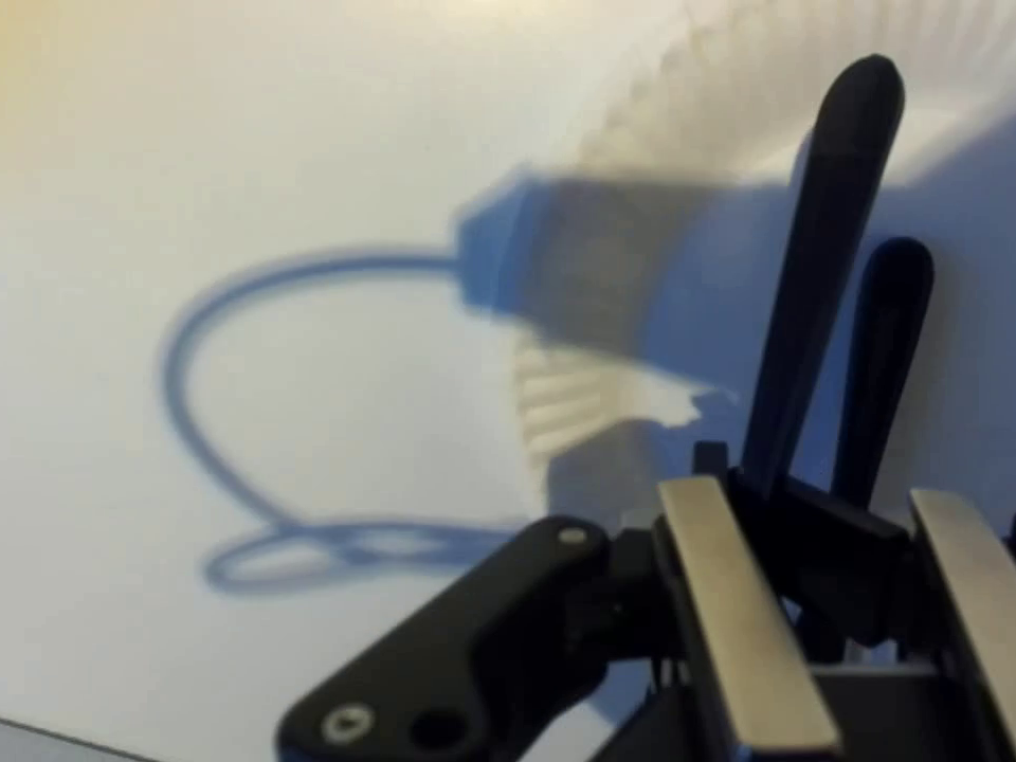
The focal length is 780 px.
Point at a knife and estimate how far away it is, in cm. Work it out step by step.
Pixel: (890, 329)
Edges: (849, 364), (906, 377)
Span in pixels = √((906 − 849)² + (377 − 364)²) = 58 px
Physical span ≈ 1.6 cm
Distance = focal length × physical span / span in pixels = 780 × 1.6 / 58 = 21.5 cm
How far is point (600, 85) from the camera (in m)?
0.189
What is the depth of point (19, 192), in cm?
21.3
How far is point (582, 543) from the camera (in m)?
0.115
